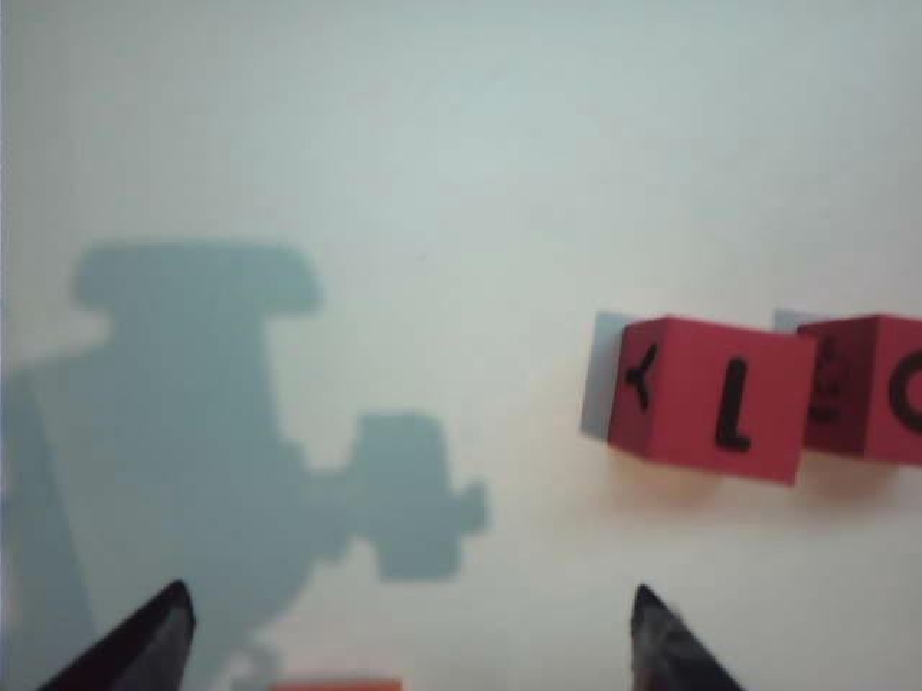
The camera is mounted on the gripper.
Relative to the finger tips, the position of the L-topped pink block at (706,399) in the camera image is higher.
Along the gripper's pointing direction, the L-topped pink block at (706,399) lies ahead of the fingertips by 4.5 inches.
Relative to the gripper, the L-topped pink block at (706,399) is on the right.
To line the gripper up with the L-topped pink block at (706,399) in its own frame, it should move 3.3 inches to the right and 1.5 inches down.
